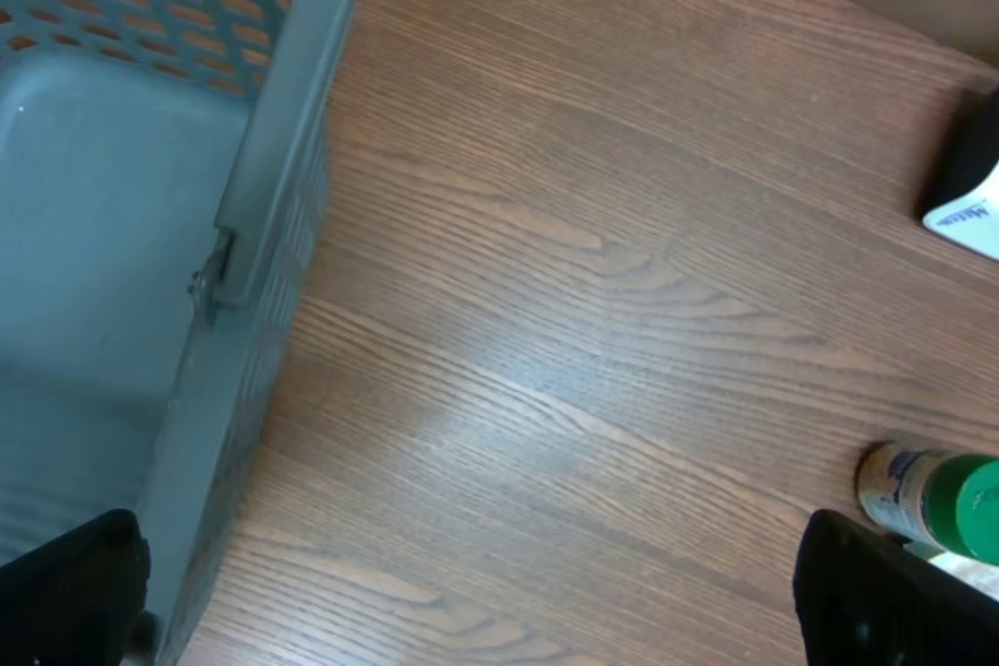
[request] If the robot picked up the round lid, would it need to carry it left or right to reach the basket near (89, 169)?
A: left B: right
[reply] A
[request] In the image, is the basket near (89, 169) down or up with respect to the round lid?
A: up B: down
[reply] A
